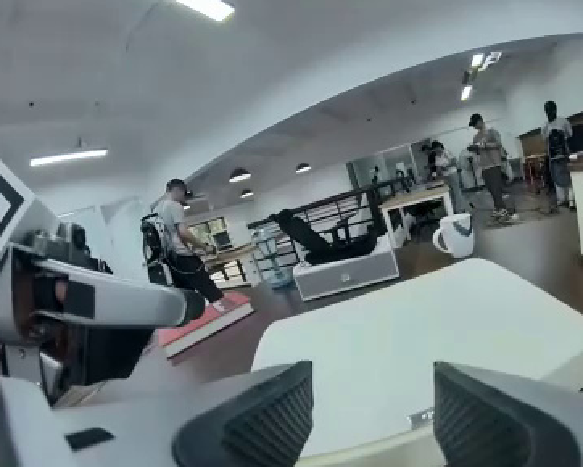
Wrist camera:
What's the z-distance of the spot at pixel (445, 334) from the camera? That's 182 mm.
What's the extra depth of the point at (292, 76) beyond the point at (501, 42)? Around 1376 mm, I think.
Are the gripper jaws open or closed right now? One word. Open
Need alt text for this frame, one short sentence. A wrist-camera view of a white mug near a pale flat surface, with people standing around a bright indoor workspace.
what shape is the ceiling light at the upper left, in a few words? Long thin strip
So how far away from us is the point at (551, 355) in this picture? The point at (551, 355) sits about 97 mm away.
